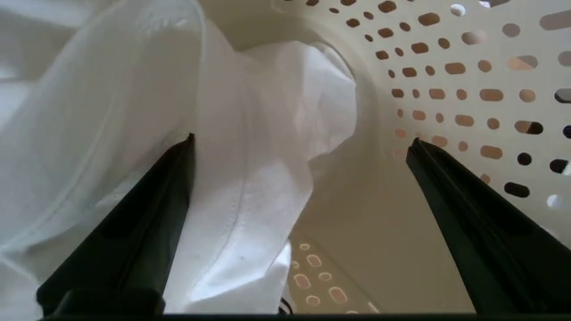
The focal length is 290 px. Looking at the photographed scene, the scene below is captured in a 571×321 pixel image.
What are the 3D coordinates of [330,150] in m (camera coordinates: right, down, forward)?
(0.075, -0.017, 0.464)

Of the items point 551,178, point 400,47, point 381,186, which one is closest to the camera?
point 551,178

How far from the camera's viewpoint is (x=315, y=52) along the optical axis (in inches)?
15.74

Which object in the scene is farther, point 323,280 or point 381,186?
point 381,186

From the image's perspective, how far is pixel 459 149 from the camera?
1.235 feet

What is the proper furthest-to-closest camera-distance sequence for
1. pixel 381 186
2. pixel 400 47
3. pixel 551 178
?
1. pixel 381 186
2. pixel 400 47
3. pixel 551 178

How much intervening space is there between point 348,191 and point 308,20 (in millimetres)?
263

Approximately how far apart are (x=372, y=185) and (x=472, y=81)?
0.20 m

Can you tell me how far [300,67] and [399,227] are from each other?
25.9 centimetres

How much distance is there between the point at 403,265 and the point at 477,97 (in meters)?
0.21

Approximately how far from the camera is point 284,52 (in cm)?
39.2

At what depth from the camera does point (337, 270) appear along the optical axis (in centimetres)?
36.9

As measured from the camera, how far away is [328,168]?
1.612ft

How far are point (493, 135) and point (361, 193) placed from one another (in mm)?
191

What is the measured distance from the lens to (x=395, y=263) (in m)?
0.36

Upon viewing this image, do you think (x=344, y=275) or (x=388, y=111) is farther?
(x=388, y=111)

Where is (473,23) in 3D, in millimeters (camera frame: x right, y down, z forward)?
(188, -136, 283)

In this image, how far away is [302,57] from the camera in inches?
15.74

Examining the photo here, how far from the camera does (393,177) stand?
439mm

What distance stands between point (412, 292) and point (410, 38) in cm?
29.7

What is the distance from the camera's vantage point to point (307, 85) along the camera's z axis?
16.35 inches

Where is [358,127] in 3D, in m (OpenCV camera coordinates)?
(0.125, -0.057, 0.487)

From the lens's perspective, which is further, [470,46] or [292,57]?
[292,57]
